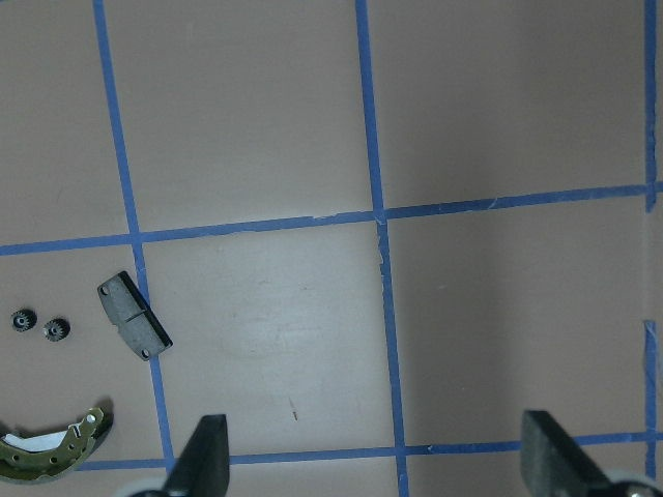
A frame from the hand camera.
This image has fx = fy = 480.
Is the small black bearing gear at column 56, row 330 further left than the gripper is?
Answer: yes
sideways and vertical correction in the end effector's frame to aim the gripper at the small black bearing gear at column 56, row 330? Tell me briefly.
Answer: The gripper should go 0.294 metres left and 0.060 metres down.
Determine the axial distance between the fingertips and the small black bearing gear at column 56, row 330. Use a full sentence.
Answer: Along where the gripper points, the separation between its tips and the small black bearing gear at column 56, row 330 is 0.315 metres.
